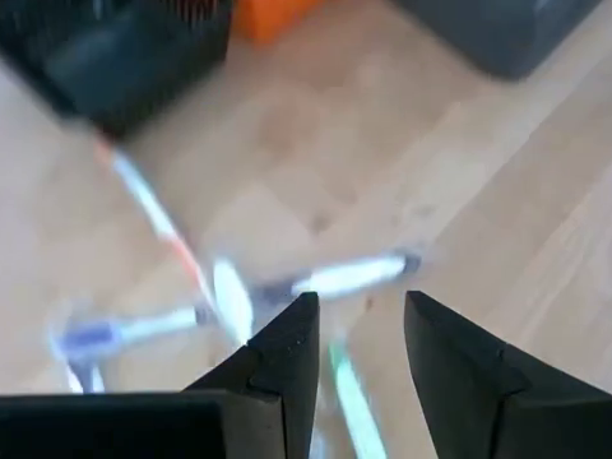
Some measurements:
**Which way does the black bin at (109, 55) need to move, left or right, to be horizontally centred in the photo?**
right

**Which way, right or left, must a person slide the orange bin at (268, 27) in this image to put it in line with the gripper?**
right

**Based on this camera view, which vertical direction (down or up) decreases the gripper's distance from the orange bin at (268, 27)?**
up

